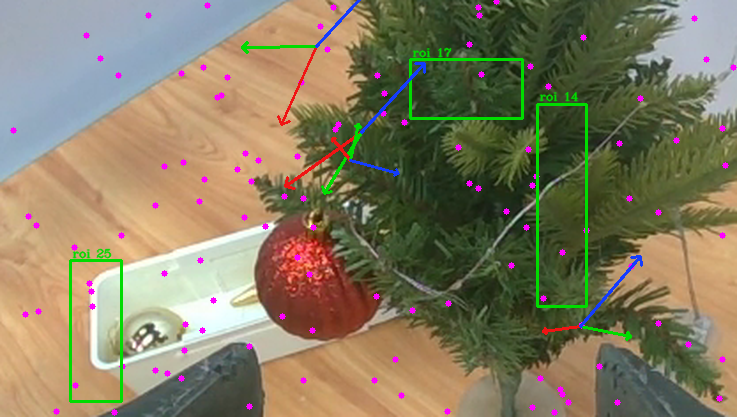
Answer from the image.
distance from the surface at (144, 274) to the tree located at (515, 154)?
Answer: 460 mm
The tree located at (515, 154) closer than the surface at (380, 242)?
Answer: yes
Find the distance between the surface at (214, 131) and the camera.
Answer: 843 mm
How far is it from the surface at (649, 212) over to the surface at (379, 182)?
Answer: 103 mm
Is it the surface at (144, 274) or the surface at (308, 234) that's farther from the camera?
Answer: the surface at (144, 274)
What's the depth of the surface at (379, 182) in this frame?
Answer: 296 mm
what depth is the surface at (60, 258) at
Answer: 750 mm
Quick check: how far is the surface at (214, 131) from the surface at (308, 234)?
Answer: 553 mm
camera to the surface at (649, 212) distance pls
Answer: 276 mm
